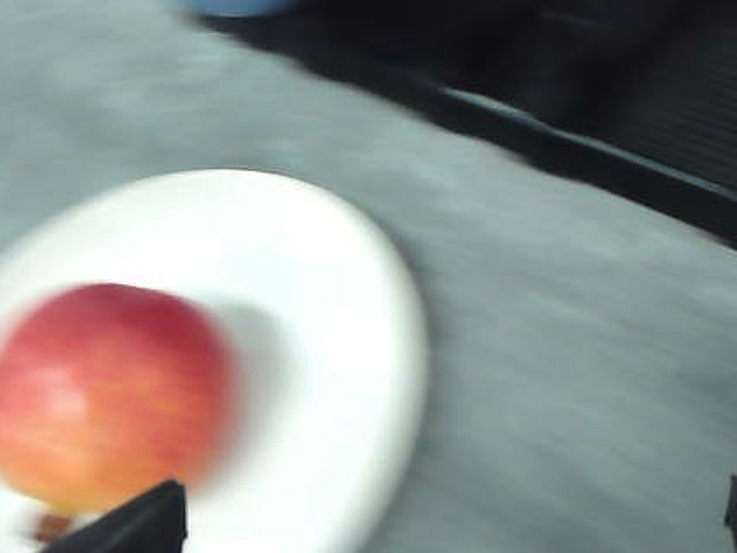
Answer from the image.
I'm trying to figure out if the point at [610, 203] or the point at [46, 487] is closer to the camera. Which?
That's the point at [46, 487].

Range to the point at [152, 374]?
241 mm from the camera.

How far does the point at [358, 316] lie from the point of view of this shot?
291 mm.

what is distance of the point at [502, 40] to the camera
That's 333 mm.

